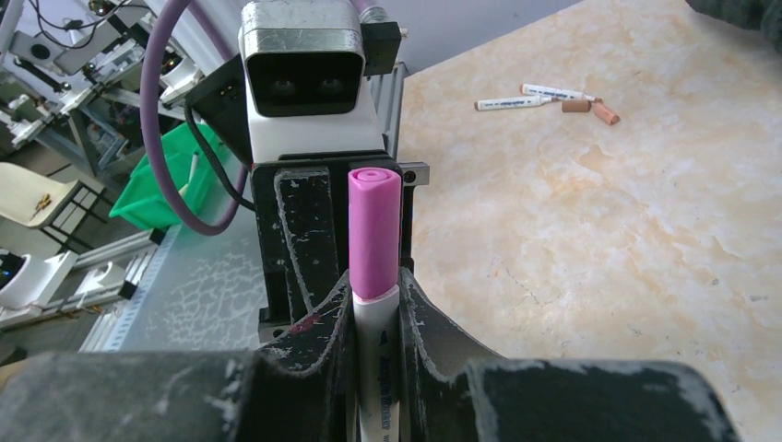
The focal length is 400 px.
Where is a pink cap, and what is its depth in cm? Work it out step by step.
Location: (373, 183)
Opposite edges: (349, 233), (398, 233)
Size in the image = 398 - 349 = 49 px
Actual size ≈ 1.2 cm
Distance from the camera = focal length * actual size / size in the image = 400 * 1.2 / 49 = 9.8 cm
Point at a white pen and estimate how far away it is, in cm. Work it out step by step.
Location: (516, 101)
Opposite edges: (474, 105), (553, 99)
Size in the image = sqrt((553 - 474)^2 + (105 - 99)^2) = 79 px
Actual size ≈ 10.5 cm
Distance from the camera = focal length * actual size / size in the image = 400 * 10.5 / 79 = 53.2 cm
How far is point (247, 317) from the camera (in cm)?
52.1
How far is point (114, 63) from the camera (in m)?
2.773
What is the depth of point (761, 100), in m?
0.365
